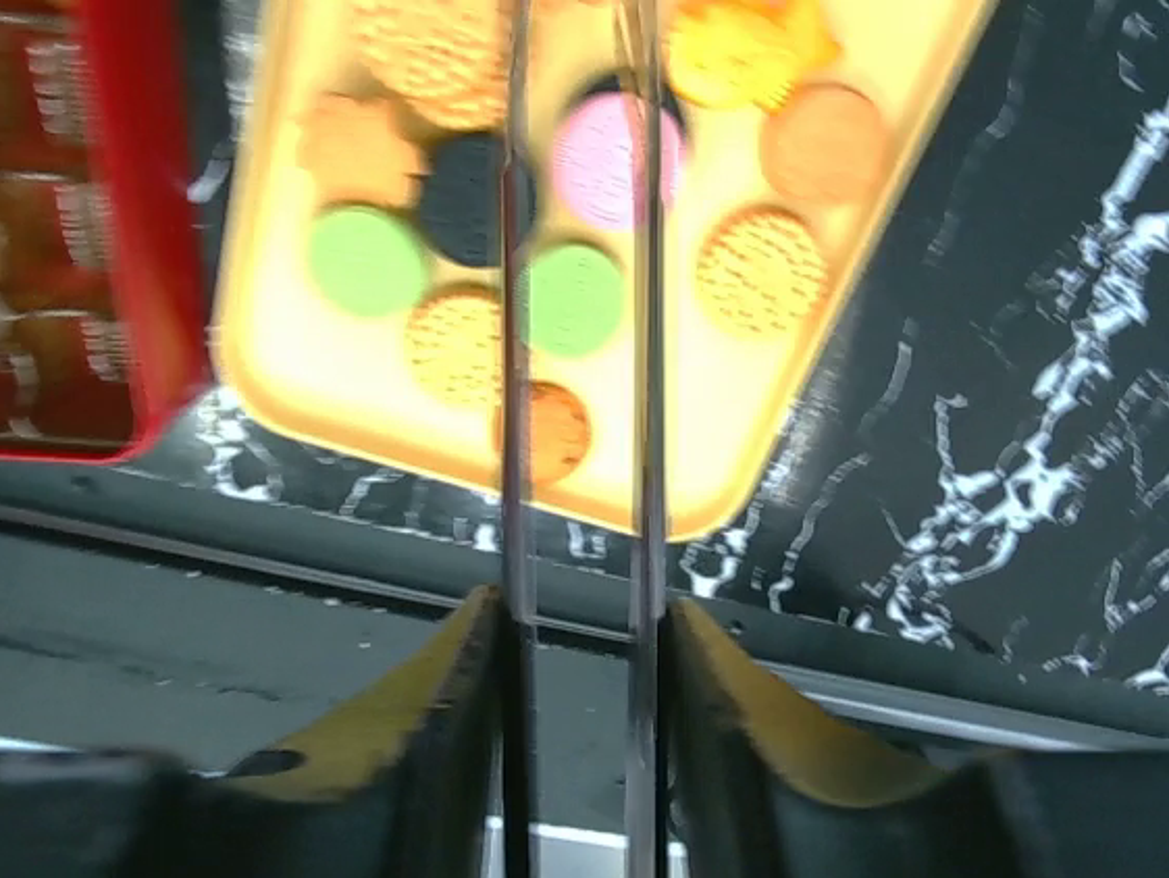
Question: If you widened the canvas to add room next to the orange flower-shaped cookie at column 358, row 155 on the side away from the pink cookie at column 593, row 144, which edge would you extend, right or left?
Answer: Left

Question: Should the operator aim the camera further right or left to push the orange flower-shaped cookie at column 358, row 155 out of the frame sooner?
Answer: Right

